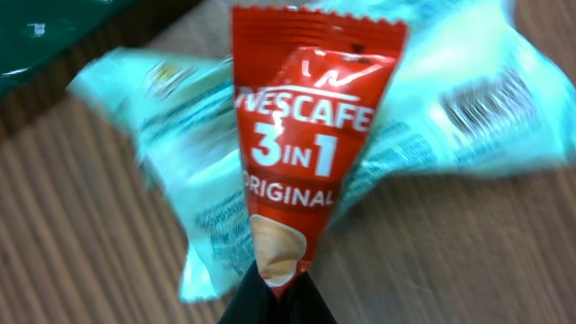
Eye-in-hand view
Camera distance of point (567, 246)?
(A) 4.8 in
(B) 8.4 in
(A)
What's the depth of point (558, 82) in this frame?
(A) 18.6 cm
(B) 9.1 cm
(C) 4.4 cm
(B)
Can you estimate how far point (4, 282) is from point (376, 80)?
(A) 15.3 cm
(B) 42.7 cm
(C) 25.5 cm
(A)
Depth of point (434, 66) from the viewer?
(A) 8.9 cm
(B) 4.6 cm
(A)
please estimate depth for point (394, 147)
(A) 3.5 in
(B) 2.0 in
(A)
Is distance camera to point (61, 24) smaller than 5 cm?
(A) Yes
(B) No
(B)
